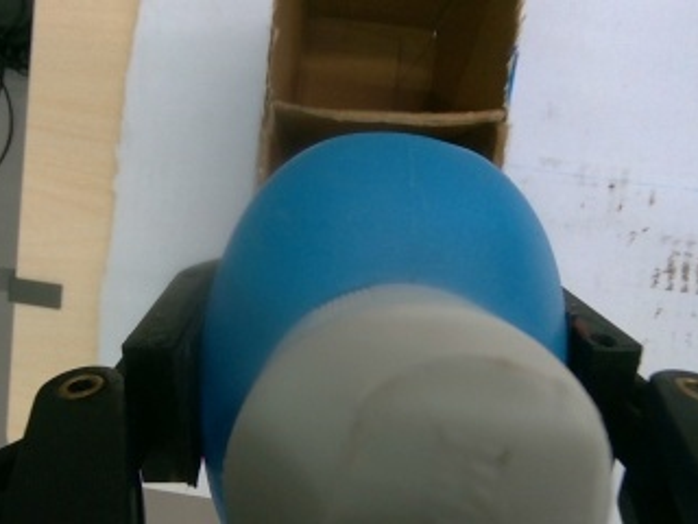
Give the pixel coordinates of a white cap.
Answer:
(415, 422)

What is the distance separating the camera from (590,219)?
0.369 m

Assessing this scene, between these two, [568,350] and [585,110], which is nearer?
[568,350]

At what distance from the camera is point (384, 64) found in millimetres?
349

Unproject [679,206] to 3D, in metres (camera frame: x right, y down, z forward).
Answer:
(0.245, -0.041, 0.372)

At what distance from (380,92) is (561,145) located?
139 millimetres

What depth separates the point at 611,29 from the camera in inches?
14.01

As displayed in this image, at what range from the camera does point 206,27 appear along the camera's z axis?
0.347 metres

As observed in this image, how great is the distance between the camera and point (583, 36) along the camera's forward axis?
35.5cm

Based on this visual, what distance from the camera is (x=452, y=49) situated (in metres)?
0.295

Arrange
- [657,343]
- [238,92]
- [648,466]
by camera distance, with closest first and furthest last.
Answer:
[648,466]
[238,92]
[657,343]

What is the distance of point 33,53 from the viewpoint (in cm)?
35.1

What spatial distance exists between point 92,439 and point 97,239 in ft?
1.166

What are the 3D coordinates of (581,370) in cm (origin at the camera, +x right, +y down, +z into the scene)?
(3.9, 1.8, 8.3)

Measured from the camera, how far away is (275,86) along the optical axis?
20.5 cm

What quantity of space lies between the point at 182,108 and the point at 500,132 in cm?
25.4

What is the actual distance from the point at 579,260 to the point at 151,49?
362 mm

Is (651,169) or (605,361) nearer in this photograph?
(605,361)
